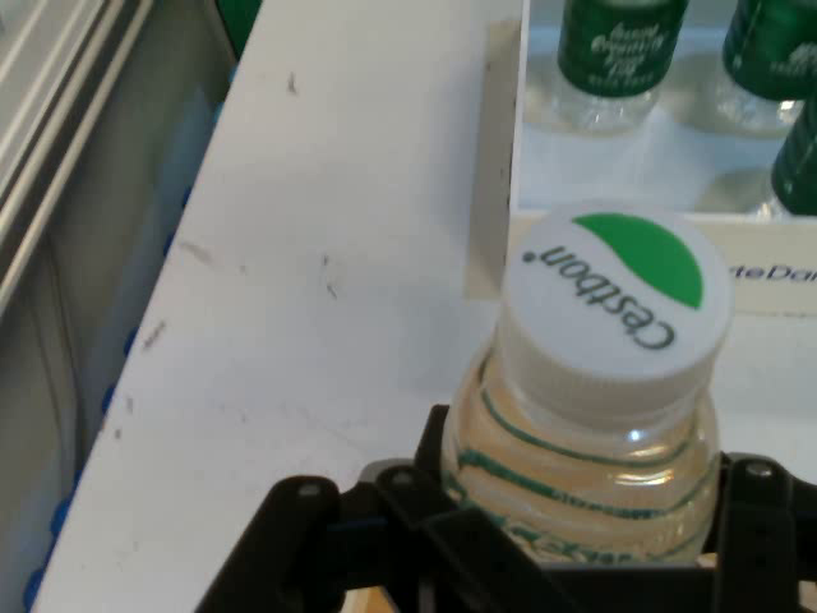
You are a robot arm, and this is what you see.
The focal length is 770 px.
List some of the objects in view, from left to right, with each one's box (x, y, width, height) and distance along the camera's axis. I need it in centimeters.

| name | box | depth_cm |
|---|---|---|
| white box | [502, 0, 315, 315] | 43.1 |
| green labeled water bottle | [554, 0, 134, 132] | 38.8 |
| green labeled water bottle | [715, 0, 102, 133] | 39.4 |

